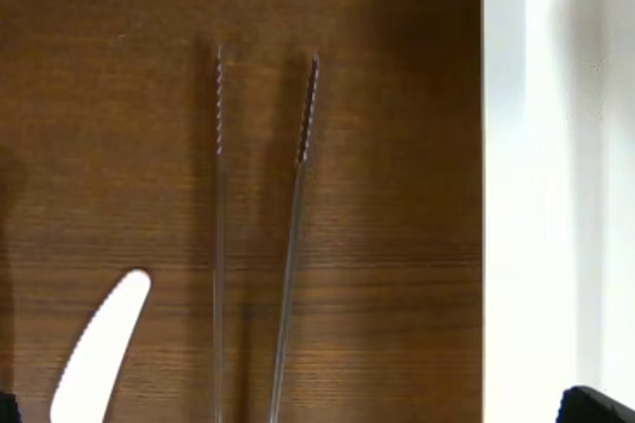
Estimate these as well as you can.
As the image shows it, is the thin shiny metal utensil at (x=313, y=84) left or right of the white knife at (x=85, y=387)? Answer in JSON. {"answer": "right"}
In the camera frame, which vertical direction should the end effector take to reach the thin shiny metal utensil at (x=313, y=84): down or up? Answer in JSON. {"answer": "up"}
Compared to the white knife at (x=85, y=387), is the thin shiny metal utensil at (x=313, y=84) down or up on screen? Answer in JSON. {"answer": "up"}
